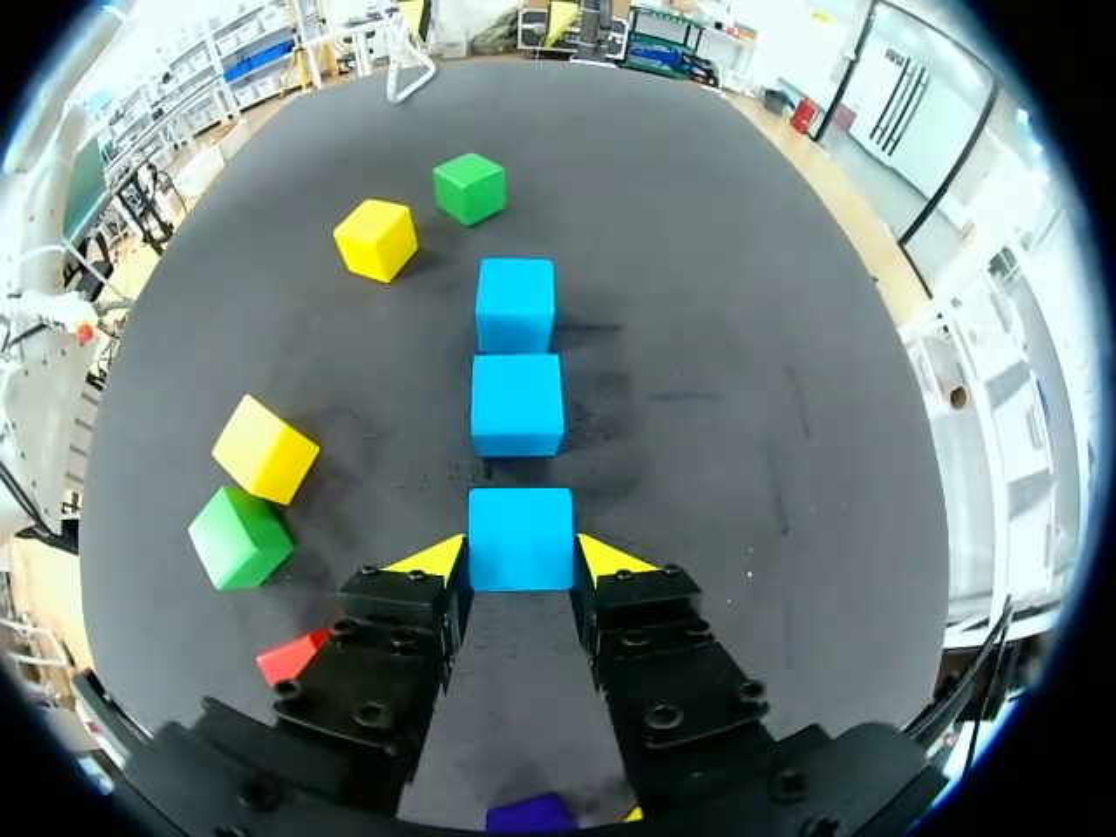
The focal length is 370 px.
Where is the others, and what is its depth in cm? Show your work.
Pixel: (515, 306)
Opposite edges: (475, 306), (555, 306)
Apparent size = 555 - 475 = 80 px
Real size: about 3.0 cm
Distance = focal length * real size / apparent size = 370 * 3.0 / 80 = 13.9 cm
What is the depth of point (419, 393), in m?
0.151
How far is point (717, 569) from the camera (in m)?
0.128
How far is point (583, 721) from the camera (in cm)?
10.3
